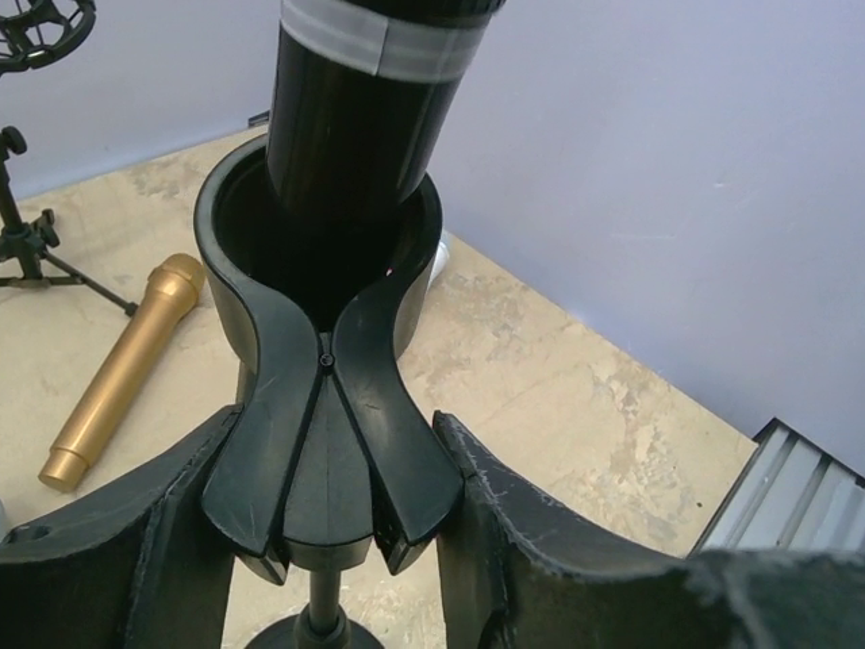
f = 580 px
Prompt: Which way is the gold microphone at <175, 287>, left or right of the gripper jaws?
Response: left

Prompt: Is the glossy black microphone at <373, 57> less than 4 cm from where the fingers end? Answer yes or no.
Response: no

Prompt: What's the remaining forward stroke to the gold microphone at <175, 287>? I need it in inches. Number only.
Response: 11.5

